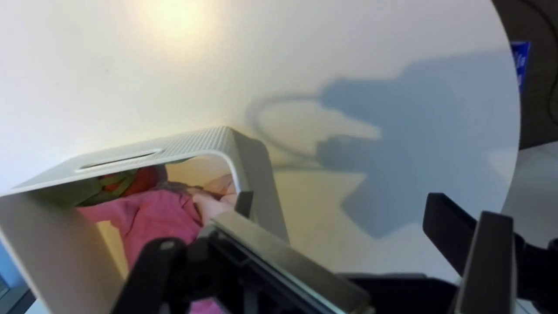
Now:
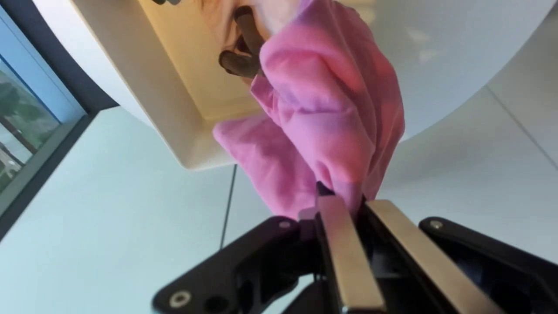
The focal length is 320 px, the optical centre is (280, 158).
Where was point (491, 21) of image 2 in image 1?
hidden
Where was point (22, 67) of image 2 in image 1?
out of view
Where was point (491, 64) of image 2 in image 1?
hidden
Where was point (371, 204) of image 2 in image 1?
on the gripper
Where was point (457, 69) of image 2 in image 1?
[433, 263]
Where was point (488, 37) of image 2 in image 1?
hidden
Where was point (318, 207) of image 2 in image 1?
on the gripper
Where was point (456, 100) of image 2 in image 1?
hidden
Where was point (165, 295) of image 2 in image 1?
on the gripper
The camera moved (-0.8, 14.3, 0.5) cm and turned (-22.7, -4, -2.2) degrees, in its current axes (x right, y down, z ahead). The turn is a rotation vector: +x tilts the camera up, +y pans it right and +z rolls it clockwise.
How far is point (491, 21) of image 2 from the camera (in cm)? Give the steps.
In image 1: hidden, so can't triangulate
Estimated depth ~ 58.0 cm
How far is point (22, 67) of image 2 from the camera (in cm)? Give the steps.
In image 1: out of view, so can't triangulate
Estimated depth ~ 165.0 cm
